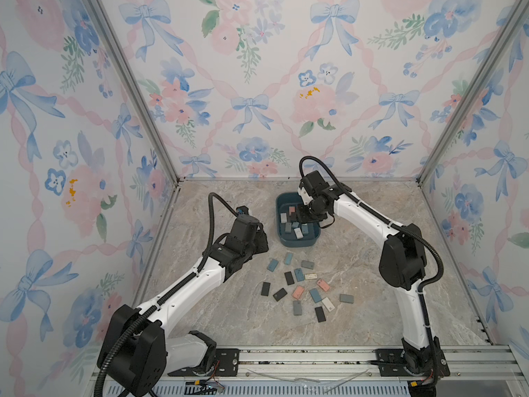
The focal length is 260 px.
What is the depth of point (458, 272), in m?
0.985
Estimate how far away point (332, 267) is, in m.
0.951
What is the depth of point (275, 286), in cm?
90.4
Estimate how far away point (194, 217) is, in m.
1.092
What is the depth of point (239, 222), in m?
0.633
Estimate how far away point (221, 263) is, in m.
0.568
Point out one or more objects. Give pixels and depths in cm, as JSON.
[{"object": "blue eraser", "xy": [299, 275], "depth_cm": 92.2}, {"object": "grey eraser bottom", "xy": [297, 305], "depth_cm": 86.1}, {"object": "black eraser tilted", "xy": [281, 293], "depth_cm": 88.5}, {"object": "blue eraser", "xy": [271, 265], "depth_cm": 94.9}, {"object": "black eraser bottom", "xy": [320, 315], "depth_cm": 84.2}, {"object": "pink eraser", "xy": [298, 291], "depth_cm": 88.7}]
